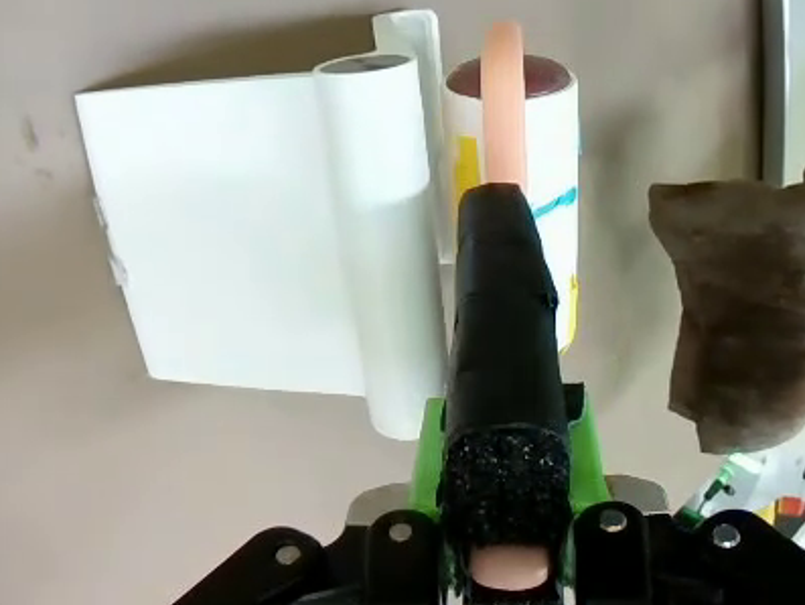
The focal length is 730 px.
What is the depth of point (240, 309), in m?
0.220
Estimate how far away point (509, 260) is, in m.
0.152
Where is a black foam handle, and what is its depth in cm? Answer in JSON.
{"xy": [505, 370], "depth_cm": 12.2}
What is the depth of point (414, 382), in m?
0.200
